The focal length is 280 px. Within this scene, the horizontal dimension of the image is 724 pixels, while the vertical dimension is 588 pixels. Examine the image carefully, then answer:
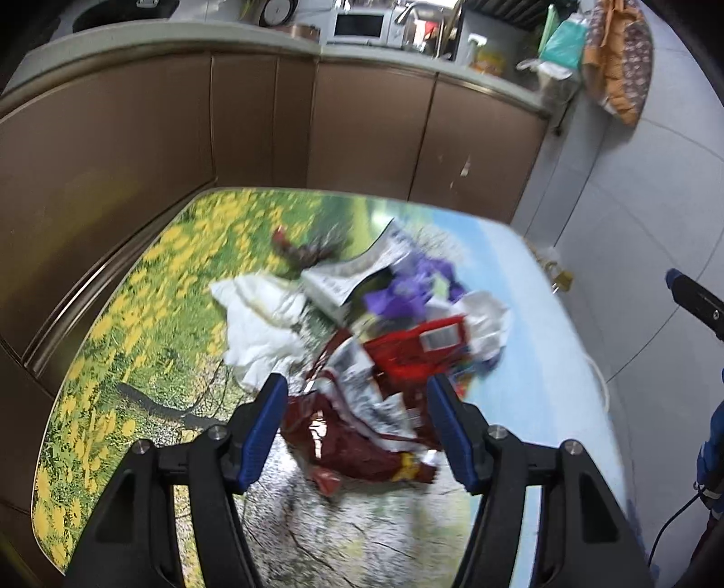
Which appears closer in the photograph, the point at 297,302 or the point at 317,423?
the point at 317,423

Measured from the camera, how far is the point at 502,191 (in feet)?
3.122

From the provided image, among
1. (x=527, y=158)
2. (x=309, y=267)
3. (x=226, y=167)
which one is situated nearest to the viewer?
(x=309, y=267)

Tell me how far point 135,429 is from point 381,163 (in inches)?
44.06

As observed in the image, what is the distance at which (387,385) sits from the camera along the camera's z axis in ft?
0.623

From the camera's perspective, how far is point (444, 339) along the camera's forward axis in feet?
0.562

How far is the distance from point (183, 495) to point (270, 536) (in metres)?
0.067

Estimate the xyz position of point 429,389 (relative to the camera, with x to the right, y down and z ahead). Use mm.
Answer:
(30, 36, 112)

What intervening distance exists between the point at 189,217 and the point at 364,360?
35.7cm

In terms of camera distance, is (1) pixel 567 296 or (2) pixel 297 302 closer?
(2) pixel 297 302

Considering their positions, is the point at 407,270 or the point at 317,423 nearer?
the point at 317,423

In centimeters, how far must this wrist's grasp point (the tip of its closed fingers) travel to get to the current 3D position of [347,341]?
6.5

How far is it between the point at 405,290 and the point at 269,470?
0.164 metres

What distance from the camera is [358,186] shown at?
1.102 metres

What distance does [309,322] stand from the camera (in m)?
0.251

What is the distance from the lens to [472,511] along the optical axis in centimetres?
14.5

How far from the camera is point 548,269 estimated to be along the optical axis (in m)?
0.672

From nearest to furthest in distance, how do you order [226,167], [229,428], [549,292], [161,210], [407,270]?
[229,428], [407,270], [549,292], [161,210], [226,167]

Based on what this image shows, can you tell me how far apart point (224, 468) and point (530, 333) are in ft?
1.045

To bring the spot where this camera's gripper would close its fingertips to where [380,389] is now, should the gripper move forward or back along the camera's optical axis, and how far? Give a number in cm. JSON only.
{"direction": "forward", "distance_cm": 6.0}

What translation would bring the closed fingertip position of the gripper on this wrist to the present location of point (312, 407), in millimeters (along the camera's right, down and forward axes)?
(-25, 23, 18)

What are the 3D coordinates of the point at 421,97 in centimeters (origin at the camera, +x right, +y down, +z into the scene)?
(23.1, -74.9, 78.5)

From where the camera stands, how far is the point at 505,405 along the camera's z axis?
210 millimetres

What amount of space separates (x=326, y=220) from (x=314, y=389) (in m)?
0.277

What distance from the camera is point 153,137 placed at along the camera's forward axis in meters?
0.319

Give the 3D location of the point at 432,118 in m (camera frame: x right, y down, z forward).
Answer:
(0.275, -0.686, 0.830)

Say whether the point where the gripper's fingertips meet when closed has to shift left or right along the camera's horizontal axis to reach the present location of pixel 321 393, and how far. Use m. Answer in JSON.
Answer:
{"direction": "left", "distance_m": 0.021}
